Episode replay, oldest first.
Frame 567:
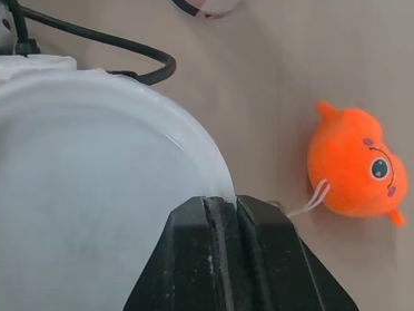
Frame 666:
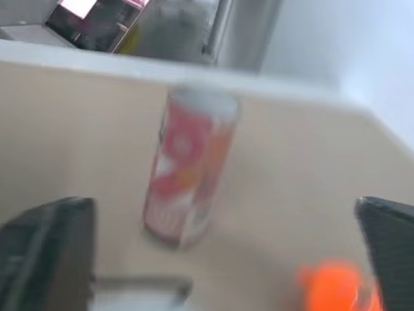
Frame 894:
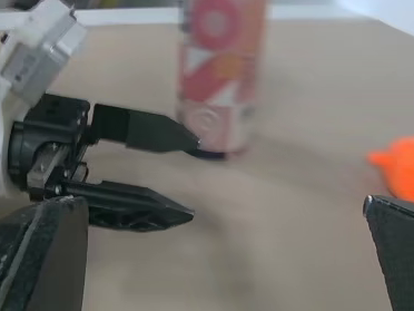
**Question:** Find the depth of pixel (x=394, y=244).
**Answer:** 9.1cm

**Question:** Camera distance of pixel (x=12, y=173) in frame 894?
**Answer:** 23.6cm

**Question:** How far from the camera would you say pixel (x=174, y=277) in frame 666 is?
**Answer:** 41.1cm

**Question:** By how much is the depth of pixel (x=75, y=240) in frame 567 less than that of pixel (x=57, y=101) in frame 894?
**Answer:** 15.4cm

